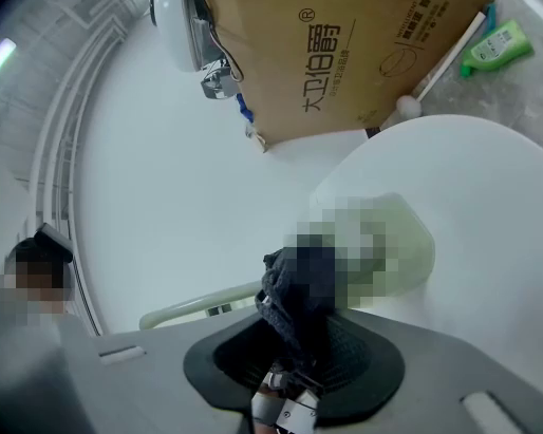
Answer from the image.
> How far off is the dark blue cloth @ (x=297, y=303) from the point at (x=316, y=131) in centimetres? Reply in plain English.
Somewhere around 81.4cm.
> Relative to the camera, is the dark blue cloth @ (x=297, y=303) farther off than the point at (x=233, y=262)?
no
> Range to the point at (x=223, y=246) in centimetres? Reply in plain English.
81.1cm or so.
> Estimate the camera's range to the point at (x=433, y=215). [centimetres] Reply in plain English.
Close to 8.3cm.
